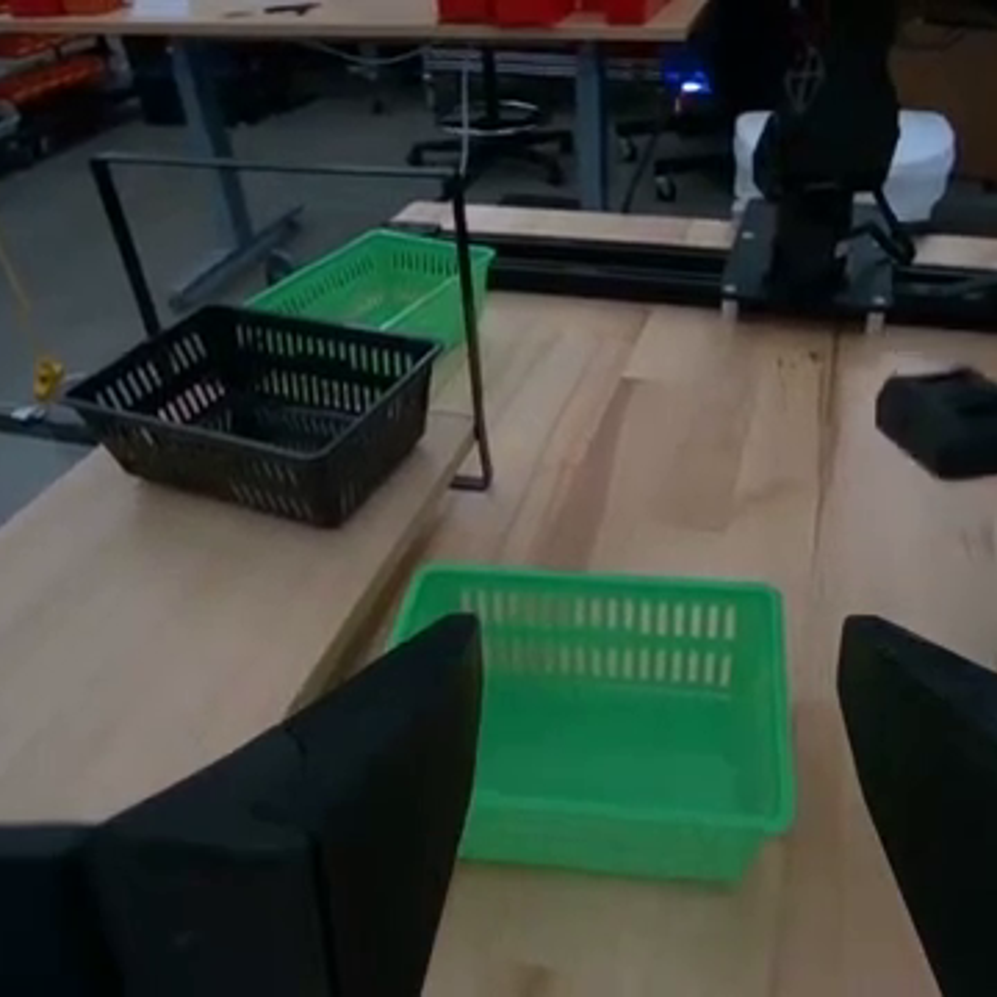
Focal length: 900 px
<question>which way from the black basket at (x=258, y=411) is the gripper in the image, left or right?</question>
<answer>right</answer>
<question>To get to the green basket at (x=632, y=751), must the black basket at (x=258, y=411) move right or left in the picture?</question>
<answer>right</answer>
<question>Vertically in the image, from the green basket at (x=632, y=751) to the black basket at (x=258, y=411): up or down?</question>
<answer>up</answer>
